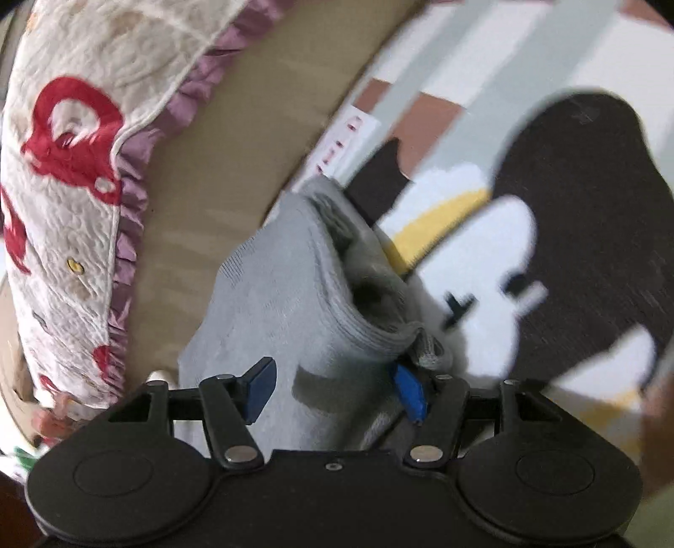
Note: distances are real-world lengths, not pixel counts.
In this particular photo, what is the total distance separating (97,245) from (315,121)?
0.412 m

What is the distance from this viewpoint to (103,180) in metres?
0.347

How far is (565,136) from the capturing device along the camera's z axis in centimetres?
10.1

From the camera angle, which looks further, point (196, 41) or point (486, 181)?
point (196, 41)

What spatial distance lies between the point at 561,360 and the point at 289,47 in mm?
421

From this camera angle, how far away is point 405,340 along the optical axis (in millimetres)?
115

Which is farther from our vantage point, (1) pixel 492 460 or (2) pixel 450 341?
(2) pixel 450 341

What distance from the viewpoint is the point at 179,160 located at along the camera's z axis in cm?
38.2

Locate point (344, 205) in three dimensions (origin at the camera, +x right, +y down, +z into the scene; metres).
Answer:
(0.009, -0.061, 0.224)

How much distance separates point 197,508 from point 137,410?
4.3 centimetres

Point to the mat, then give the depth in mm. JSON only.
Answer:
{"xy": [569, 211], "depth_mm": 96}

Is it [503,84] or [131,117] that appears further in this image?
[131,117]

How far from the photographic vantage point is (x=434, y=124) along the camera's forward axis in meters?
0.185

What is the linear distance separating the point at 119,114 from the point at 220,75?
144mm

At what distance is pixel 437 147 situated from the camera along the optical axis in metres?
0.177

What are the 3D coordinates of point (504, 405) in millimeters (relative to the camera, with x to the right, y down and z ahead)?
(47, 32, 72)

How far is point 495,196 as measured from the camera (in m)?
0.131

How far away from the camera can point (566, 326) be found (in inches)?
3.46
